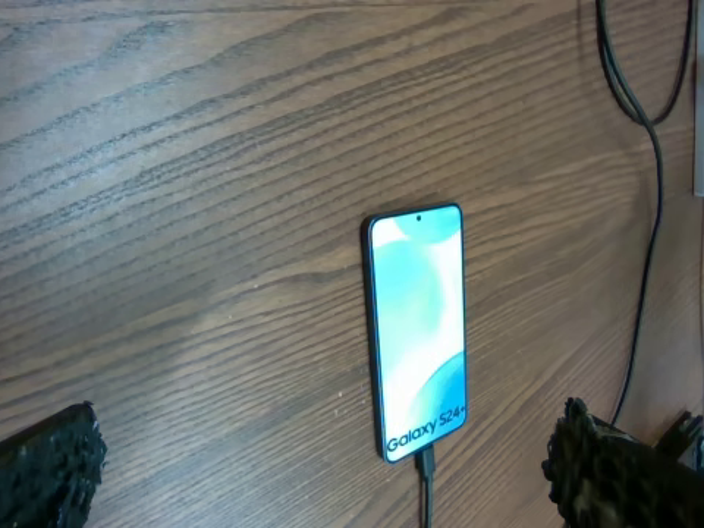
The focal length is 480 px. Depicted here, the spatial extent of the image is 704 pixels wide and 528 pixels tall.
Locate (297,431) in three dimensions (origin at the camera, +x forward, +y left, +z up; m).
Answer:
(0.263, 0.031, -0.093)

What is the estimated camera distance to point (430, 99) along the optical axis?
289mm

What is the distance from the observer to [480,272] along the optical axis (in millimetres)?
340

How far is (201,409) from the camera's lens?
22.8 centimetres

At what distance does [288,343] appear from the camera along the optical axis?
9.94 inches

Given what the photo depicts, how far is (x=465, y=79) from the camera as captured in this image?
305 millimetres

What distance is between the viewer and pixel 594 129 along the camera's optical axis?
0.403 m

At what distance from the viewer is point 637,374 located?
51.8 cm

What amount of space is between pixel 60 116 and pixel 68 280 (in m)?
0.064

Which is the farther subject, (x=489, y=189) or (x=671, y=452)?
(x=671, y=452)

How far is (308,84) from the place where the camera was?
9.43 inches

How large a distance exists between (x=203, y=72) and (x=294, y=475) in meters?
0.215

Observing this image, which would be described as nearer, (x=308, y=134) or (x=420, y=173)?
(x=308, y=134)

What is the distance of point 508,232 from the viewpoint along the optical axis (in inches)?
13.85

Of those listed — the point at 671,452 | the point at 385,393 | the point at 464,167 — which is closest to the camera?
the point at 385,393

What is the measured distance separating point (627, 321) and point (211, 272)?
435 millimetres

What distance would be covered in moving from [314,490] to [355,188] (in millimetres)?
176

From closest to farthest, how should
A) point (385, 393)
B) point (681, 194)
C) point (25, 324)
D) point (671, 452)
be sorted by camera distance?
point (25, 324), point (385, 393), point (681, 194), point (671, 452)

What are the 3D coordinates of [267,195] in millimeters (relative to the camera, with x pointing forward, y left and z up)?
(234, 42, 34)

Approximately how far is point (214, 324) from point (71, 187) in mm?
86

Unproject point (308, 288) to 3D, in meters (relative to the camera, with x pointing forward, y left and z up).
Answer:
(0.255, 0.023, -0.013)

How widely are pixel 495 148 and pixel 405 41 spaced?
0.333 ft
